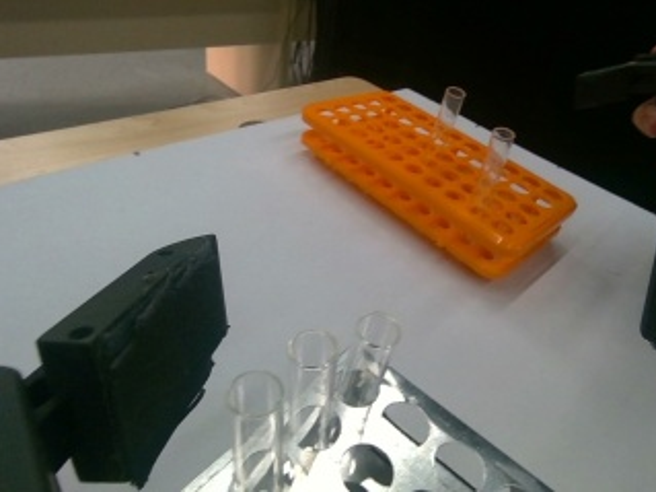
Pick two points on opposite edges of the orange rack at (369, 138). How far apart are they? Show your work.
True size ~ 24.6 cm
Edges: (307, 106), (541, 244)
Size in the image = sqrt((541 - 307)**2 + (244 - 106)**2) = 272 px
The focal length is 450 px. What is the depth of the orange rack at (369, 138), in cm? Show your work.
Distance = focal length * true size / size in the image = 450 * 24.6 / 272 = 40.7 cm
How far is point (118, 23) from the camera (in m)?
1.370
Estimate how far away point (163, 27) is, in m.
1.469
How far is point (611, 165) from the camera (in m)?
1.028
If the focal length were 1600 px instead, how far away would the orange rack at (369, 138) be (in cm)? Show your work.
Distance = focal length * true size / size in the image = 1600 * 24.6 / 272 = 144.7 cm
